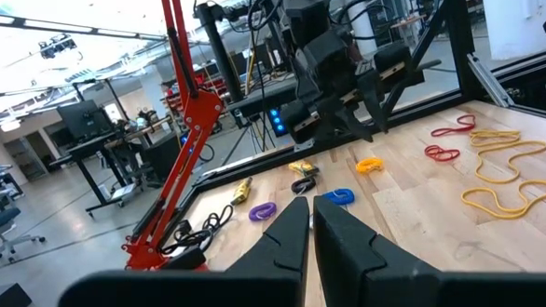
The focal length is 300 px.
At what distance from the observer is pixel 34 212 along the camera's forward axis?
201.62 inches

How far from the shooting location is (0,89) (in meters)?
4.954

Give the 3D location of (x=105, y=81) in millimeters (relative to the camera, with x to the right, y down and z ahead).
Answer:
(-2868, -1241, 5255)

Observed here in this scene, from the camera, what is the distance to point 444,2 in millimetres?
638

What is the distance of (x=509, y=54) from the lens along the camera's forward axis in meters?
3.859

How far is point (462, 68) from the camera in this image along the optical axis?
0.676 meters

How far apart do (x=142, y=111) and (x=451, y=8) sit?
5592mm

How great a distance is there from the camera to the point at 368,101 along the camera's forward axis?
14.61 inches

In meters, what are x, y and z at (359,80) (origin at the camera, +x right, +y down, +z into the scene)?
(0.109, -0.092, 0.377)

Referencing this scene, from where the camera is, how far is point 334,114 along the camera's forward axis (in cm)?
38.7

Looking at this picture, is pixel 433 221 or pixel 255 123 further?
pixel 255 123

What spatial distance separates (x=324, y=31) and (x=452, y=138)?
0.334 m

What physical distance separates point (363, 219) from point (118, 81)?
5879 mm

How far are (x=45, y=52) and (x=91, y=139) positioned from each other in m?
1.929

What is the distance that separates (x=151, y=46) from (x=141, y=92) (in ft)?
2.786

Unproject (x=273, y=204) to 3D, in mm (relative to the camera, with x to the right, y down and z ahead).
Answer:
(2, 95, 568)

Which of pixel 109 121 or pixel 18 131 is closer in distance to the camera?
pixel 109 121

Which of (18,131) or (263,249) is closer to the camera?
(263,249)

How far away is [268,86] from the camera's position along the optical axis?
1333mm

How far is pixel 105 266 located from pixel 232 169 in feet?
8.725

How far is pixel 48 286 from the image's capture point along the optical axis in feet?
9.443

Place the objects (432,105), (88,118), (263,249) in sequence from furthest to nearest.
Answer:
(88,118), (432,105), (263,249)

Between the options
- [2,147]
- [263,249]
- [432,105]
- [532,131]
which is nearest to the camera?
[263,249]
